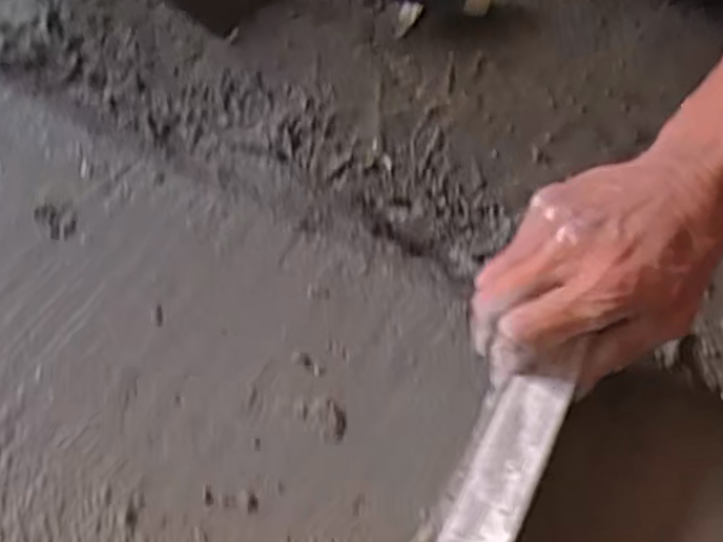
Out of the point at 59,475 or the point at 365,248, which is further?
the point at 365,248

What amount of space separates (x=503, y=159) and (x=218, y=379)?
251 millimetres

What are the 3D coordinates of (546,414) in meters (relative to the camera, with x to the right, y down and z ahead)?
(0.081, 0.062, 0.358)

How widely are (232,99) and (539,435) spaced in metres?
0.336

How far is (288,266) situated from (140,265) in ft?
0.253

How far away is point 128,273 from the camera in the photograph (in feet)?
1.455

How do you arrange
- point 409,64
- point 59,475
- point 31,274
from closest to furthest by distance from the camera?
point 59,475 → point 31,274 → point 409,64

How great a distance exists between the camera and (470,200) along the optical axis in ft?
1.780

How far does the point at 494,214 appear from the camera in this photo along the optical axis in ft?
1.764

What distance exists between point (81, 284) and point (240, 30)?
0.258 metres

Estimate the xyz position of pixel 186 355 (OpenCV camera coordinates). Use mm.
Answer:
(-88, 42, 425)

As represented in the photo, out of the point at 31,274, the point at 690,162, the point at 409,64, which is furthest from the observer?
the point at 409,64

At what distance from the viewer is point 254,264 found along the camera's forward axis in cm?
44.6

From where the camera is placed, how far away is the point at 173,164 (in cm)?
48.1

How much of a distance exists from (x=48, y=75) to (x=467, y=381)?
33.7cm

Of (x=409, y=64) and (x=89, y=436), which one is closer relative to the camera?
(x=89, y=436)

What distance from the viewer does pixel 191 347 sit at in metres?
0.426

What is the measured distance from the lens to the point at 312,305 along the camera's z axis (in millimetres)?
437

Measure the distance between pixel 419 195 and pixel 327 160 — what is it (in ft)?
0.218

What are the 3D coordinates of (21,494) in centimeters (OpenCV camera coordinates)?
(-15.5, 10.2, 39.5)

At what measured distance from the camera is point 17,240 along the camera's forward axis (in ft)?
1.497

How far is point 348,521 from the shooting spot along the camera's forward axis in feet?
1.278

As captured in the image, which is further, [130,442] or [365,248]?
[365,248]
